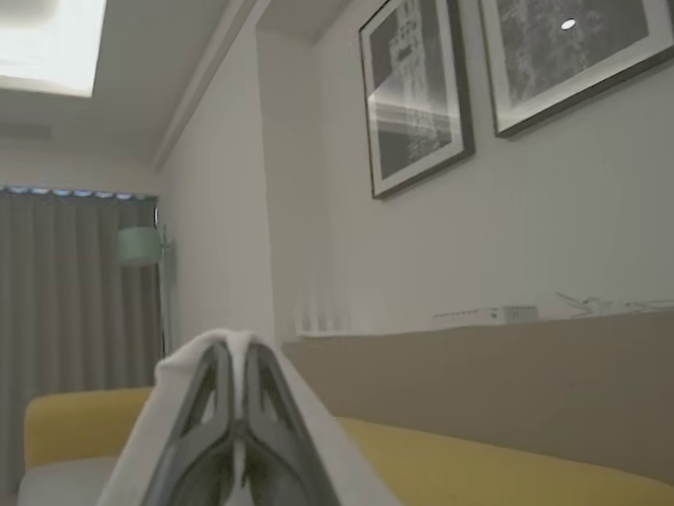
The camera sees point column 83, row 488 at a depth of 1.67 m.
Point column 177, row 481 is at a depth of 0.06 m.
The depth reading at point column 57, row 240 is 3.24 m.
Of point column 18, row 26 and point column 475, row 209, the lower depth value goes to point column 475, row 209.
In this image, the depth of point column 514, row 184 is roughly 1.36 m.
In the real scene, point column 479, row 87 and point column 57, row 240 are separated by 2.94 m, point to point.
